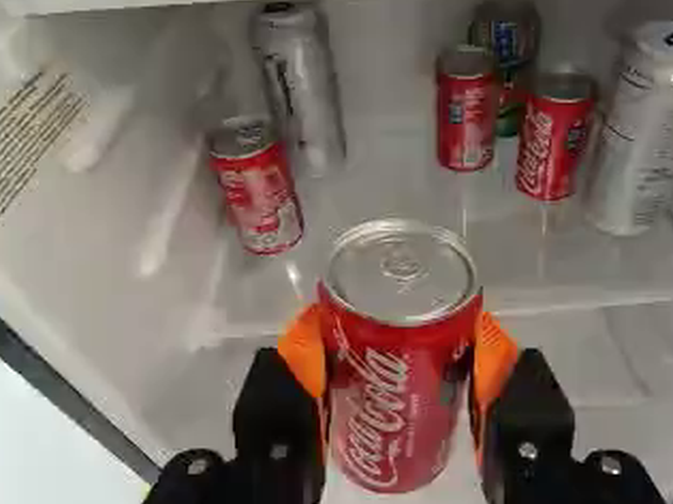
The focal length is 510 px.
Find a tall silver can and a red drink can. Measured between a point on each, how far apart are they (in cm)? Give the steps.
Tall silver can: pixel (671, 65), depth ~ 31.9 cm
Red drink can: pixel (255, 178), depth ~ 37.0 cm
Offset across the image ~ 28.2 cm
Depth offset = 37.0 - 31.9 = 5.1 cm
Distance = sqrt(offset across the image**2 + depth offset**2) = sqrt(28.2**2 + 5.1**2) = 28.7 cm
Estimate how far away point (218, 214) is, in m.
0.444
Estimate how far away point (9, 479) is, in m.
0.674
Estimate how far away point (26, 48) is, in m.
0.227
